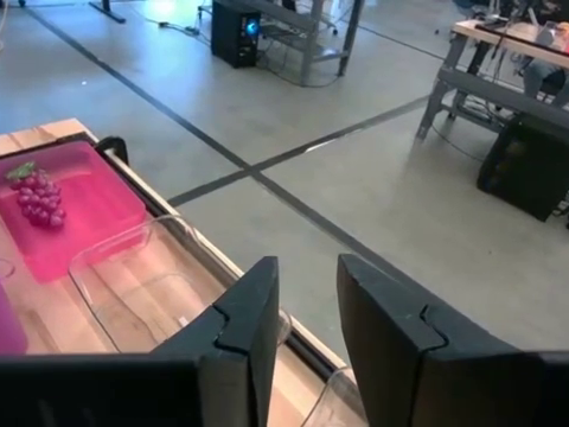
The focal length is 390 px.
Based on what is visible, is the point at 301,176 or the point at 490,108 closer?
the point at 301,176

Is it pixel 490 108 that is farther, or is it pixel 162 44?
pixel 162 44

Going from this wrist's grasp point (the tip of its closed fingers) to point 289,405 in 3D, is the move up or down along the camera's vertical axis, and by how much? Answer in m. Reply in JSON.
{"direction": "down", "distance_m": 0.220}

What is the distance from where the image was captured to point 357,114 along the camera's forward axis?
315.8 centimetres

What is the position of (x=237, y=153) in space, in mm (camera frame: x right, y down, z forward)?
(-301, -385, 2472)

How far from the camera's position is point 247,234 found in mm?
1918

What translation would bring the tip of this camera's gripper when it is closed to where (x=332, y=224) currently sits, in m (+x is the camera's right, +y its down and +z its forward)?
(0.247, 0.042, 1.964)

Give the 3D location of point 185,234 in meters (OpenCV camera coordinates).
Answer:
(-0.169, 0.035, 0.658)

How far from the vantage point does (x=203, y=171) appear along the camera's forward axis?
227.2cm

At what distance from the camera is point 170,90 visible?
3.02 m

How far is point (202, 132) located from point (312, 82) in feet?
4.62

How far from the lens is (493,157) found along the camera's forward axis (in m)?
2.45

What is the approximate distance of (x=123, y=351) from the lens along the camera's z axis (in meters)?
0.50

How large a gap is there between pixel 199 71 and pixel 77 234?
3.06 metres

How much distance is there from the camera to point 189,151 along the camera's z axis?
2.41m

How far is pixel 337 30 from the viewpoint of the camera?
367.4 cm

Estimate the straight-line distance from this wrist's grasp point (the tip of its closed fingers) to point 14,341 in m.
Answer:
0.49

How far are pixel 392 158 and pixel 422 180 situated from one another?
10.98 inches

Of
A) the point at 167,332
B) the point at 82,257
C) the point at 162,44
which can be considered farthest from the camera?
the point at 162,44

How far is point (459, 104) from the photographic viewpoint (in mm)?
2928

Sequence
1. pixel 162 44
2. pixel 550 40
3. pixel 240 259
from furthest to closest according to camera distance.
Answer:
pixel 162 44 → pixel 550 40 → pixel 240 259

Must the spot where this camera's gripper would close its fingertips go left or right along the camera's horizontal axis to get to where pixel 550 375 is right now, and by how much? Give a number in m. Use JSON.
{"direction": "right", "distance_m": 0.016}

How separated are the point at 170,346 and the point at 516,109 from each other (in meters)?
2.91

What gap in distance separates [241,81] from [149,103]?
879mm

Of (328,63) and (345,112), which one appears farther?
(328,63)

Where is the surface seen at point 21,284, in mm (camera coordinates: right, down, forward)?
(-381, 102, 549)

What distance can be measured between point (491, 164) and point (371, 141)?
807mm
